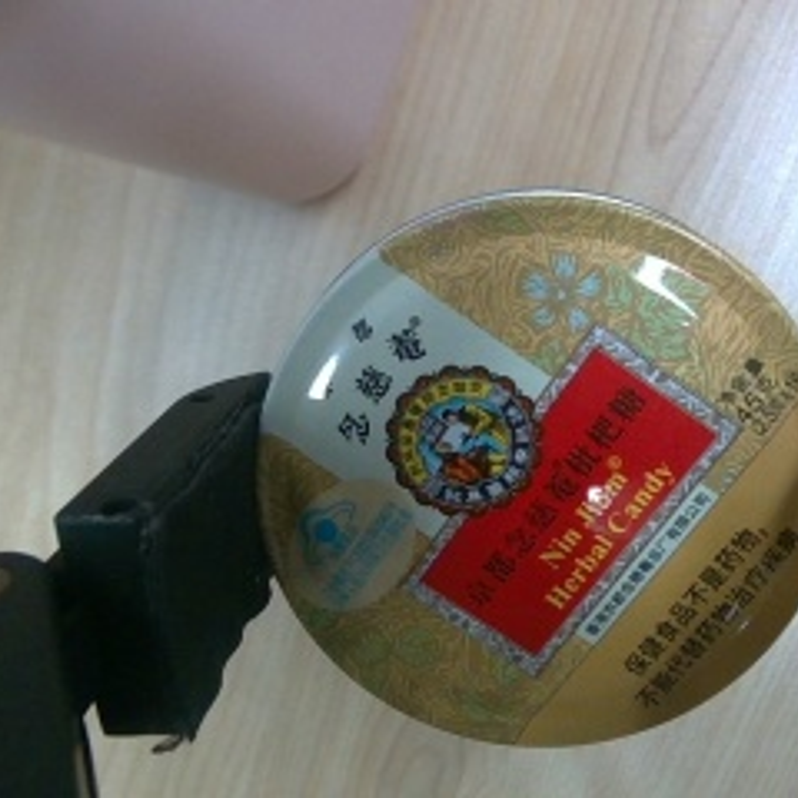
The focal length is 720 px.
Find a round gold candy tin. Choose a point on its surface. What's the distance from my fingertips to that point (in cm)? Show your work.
Where the fingertips would meet: pixel (530, 447), depth ≈ 11.4 cm
Round gold candy tin: pixel (550, 440), depth ≈ 8.2 cm
Forward = object depth − fingertip depth = 8.2 − 11.4 = -3.2 cm
Right of the fingertips ≈ 0.0 cm
Down from the fingertips ≈ -0.3 cm
Total distance = √(forward² + right² + down²) = √((-3.2)² + 0.0² + (-0.3)²) = 3.2 cm
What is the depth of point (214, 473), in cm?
7.7
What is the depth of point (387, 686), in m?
0.09
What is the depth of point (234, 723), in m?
0.21
